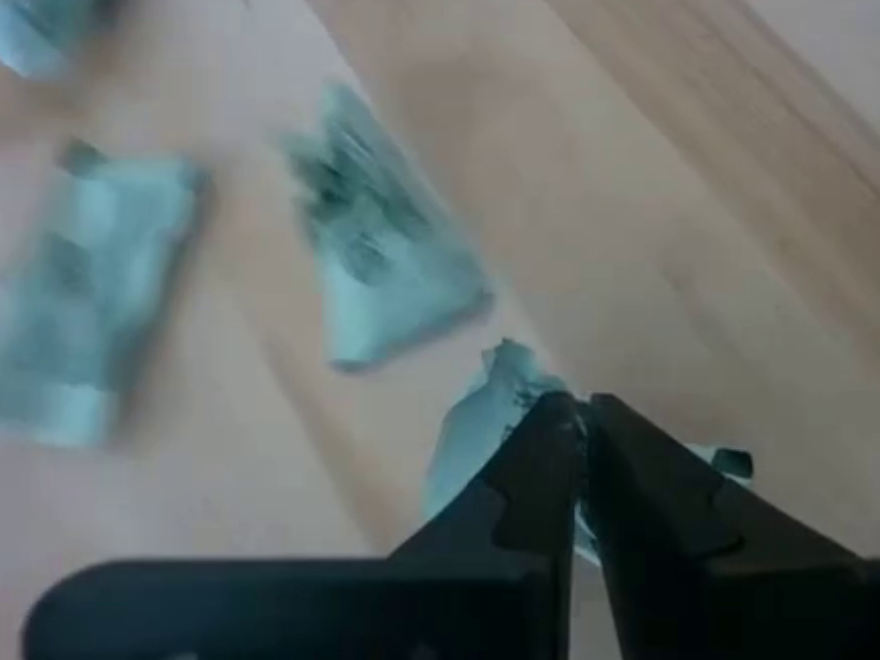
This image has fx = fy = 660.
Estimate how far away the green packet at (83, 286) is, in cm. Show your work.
Physical size: about 5.9 cm
Endpoints: (25, 433), (134, 161)
Apparent size = sqrt((134 - 25)^2 + (433 - 161)^2) = 293 px
Depth = focal length * physical size / apparent size = 660 * 5.9 / 293 = 13.3 cm
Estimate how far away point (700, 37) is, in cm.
13.9
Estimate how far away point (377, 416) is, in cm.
12.2
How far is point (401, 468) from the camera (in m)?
0.12
